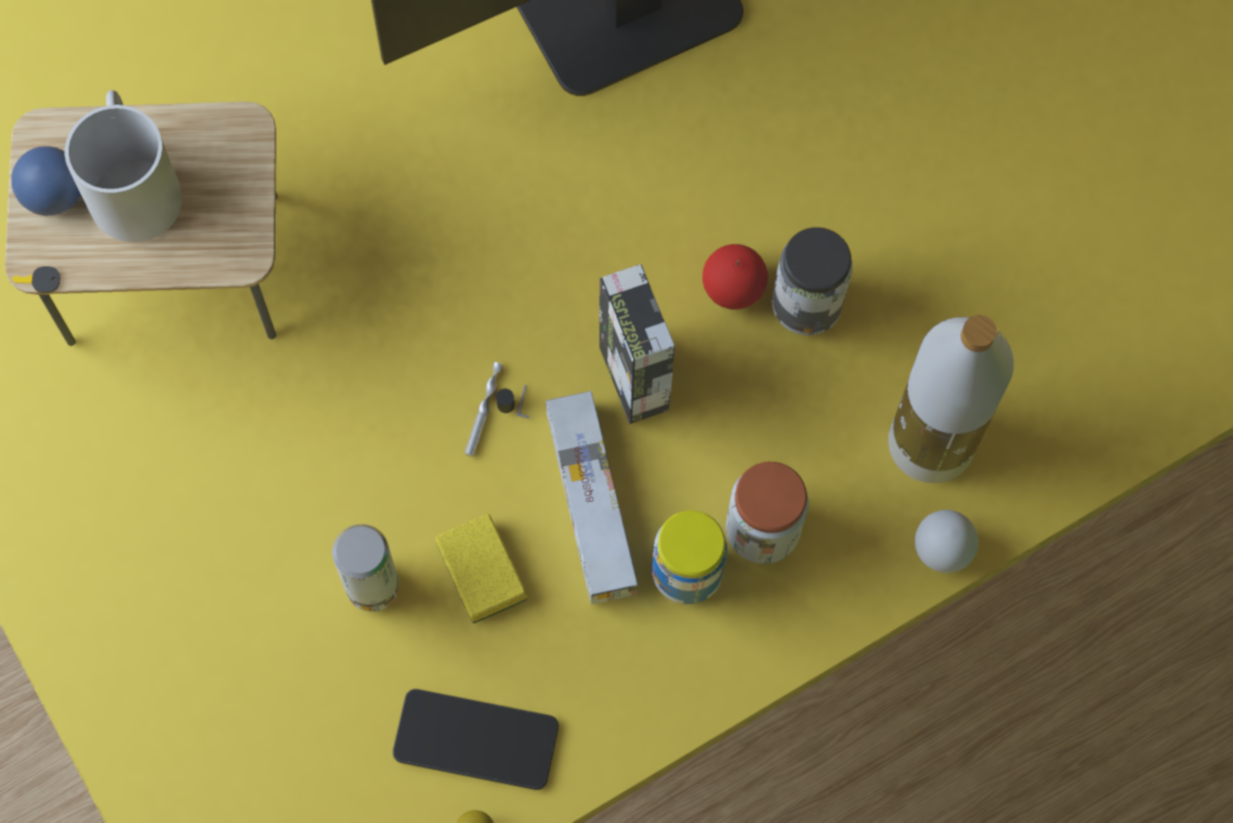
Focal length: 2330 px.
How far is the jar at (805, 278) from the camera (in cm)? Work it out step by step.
Actual size ≈ 7.1 cm
Endpoints: (777, 272), (847, 289)
Size in the image = √((847 - 777)² + (289 - 272)²) = 72 px
Distance = focal length · actual size / size in the image = 2330 · 7.1 / 72 = 229.8 cm
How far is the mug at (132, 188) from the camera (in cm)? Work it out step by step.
Actual size ≈ 13.5 cm
Endpoints: (94, 109), (155, 236)
Size in the image = √((155 - 94)² + (236 - 109)²) = 141 px
Distance = focal length · actual size / size in the image = 2330 · 13.5 / 141 = 223.1 cm
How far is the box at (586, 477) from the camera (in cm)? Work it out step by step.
Actual size ≈ 21.3 cm
Endpoints: (568, 396), (615, 599)
Size in the image = √((615 - 568)² + (599 - 396)²) = 208 px
Distance = focal length · actual size / size in the image = 2330 · 21.3 / 208 = 238.6 cm
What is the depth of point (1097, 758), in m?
3.118
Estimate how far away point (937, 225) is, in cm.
244.9
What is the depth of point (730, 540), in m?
2.315
